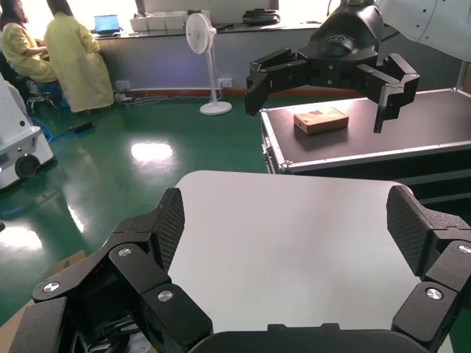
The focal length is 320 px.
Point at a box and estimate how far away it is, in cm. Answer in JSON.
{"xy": [316, 121], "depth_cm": 165.5}
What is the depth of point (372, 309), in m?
0.490
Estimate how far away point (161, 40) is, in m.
3.503
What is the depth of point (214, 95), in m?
3.406
